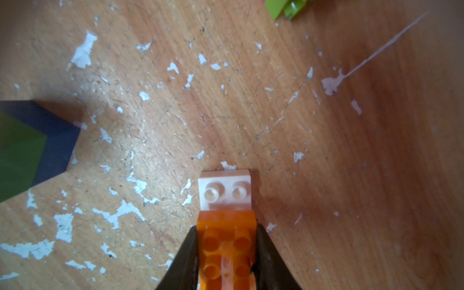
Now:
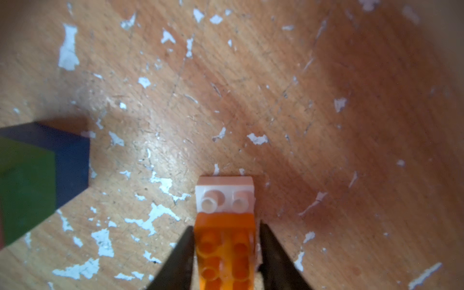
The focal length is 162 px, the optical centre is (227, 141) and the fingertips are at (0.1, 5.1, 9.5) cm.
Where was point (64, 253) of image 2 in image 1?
[19, 229]
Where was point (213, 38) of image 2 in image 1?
[210, 79]
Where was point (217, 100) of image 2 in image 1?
[202, 127]
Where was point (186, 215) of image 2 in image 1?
[152, 217]
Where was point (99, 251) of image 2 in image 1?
[57, 234]
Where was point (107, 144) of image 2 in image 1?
[95, 138]
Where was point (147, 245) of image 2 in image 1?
[107, 238]
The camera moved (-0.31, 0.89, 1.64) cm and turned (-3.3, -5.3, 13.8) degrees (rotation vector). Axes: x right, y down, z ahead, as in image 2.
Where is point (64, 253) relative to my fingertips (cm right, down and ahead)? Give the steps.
Same point in image 1: (19, 229)
Lens distortion: small, but non-square pixels can throw off triangulation
Depth ≈ 11.6 cm
Right of the camera ≈ -11.6 cm
Down from the camera ≈ 7.5 cm
Offset = (right, down, depth) - fingertips = (-11.6, 7.5, 11.6) - (0.1, 5.1, 9.5) = (-11.7, 2.4, 2.1) cm
Would the fingertips close on that exact spot? no
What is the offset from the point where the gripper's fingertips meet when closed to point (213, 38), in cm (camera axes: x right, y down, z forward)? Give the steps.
Same point in image 1: (210, 79)
Lens distortion: small
Corrected for the turn = (210, 79) rotated by (3.3, 5.3, -13.8) degrees = (209, 73)
Parallax in y = 73 - 38 = 35 px
Pixels from centre = 73 - 141 = -68 px
Depth = (focal length · move down - pixels from centre · move ahead) / parallax = (162 · 0.89 - (-68) · 1.64) / 35 = (144.18 - (-111.52)) / 35 = 255.7 / 35 = 7.3 cm
Right of the camera ≈ -0.6 cm
Down from the camera ≈ -4.3 cm
Offset = (right, down, depth) - fingertips = (-0.6, -4.3, 7.3) - (0.1, 5.1, 9.5) = (-0.7, -9.4, -2.2) cm
Would the fingertips close on that exact spot? no
